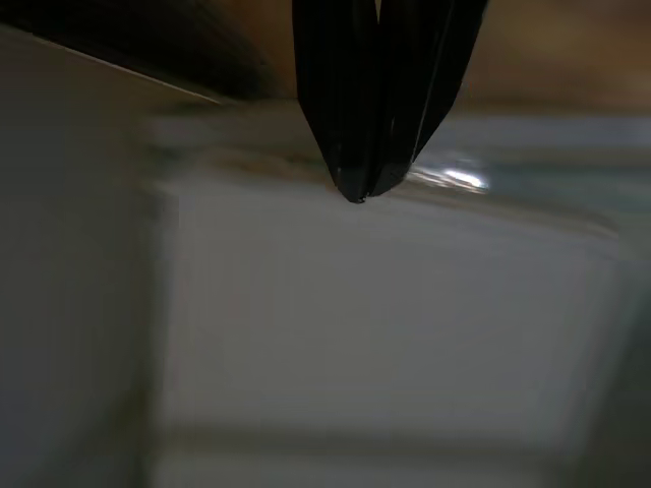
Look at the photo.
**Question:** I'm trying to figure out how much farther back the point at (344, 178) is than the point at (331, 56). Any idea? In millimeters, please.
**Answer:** 21 millimetres.

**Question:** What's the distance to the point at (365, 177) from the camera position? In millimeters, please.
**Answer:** 88 millimetres.

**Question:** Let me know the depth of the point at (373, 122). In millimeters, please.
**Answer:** 79 millimetres.

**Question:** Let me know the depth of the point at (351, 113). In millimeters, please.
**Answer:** 75 millimetres.

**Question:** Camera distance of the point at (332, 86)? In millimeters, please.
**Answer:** 71 millimetres.

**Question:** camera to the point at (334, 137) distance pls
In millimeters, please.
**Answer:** 80 millimetres.

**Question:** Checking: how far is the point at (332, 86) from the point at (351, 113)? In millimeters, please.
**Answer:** 7 millimetres.

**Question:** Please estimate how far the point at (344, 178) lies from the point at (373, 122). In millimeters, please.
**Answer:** 14 millimetres.

